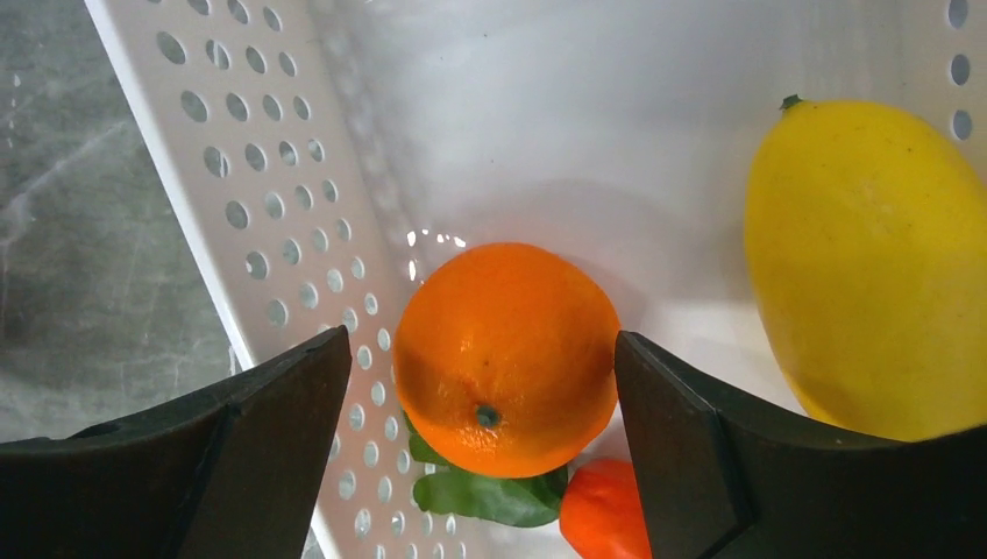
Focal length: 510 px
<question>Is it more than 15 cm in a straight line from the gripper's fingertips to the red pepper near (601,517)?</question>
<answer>no</answer>
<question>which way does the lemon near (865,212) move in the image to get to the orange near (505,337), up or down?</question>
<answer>down</answer>
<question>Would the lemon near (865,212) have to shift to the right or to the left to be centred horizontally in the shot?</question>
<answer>left</answer>
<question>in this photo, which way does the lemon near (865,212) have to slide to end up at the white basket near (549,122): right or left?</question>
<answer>left</answer>
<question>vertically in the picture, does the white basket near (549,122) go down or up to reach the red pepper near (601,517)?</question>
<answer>down</answer>
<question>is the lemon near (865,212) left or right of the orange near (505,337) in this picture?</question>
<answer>right</answer>
